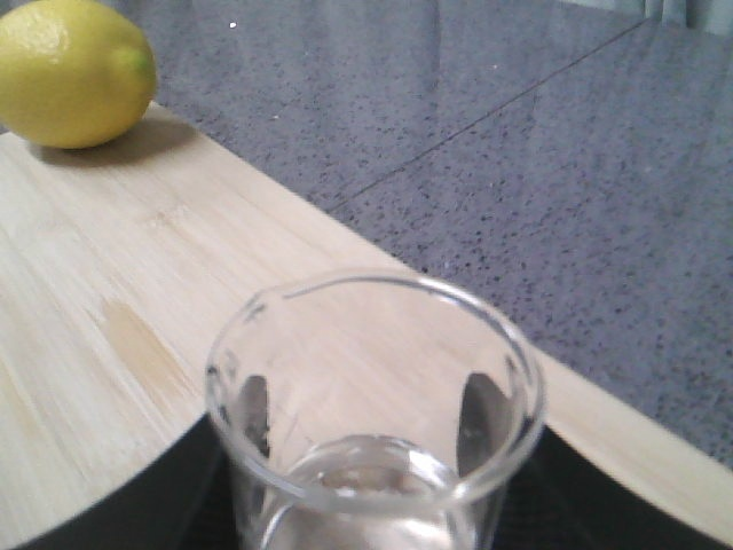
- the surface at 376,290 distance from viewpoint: 0.11m
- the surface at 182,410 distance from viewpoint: 0.15m
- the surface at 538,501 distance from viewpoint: 0.08m
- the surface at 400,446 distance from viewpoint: 0.13m
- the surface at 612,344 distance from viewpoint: 0.19m
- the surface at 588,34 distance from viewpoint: 0.40m
